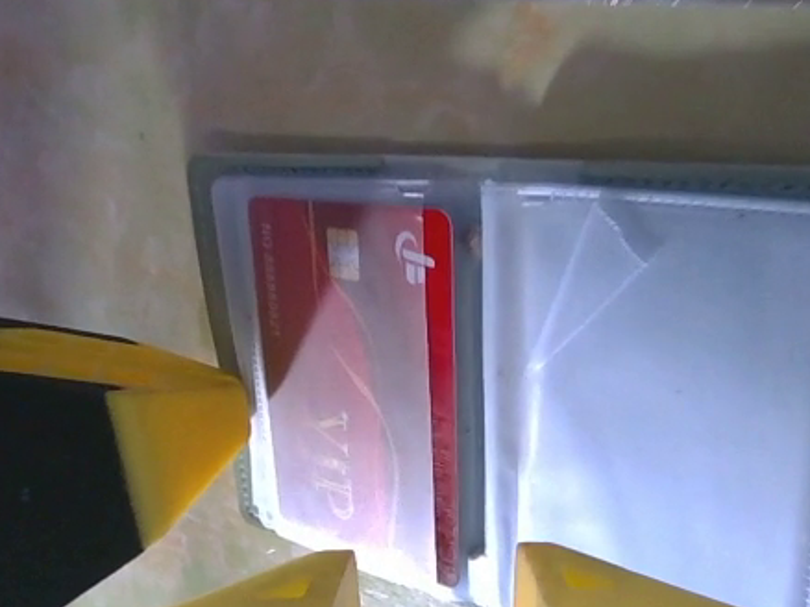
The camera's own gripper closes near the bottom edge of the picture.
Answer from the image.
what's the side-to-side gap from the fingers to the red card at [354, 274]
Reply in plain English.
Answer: To be in line with the red card at [354, 274], the fingertips should slide 16 millimetres left.
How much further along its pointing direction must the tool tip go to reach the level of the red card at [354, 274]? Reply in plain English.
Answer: For the fingertips to be even with the red card at [354, 274], the arm must advance 71 millimetres.
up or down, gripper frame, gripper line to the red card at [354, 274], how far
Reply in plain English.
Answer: In the wrist camera image, the vertical offset of the red card at [354, 274] from the gripper's pointing line is 13 millimetres up.
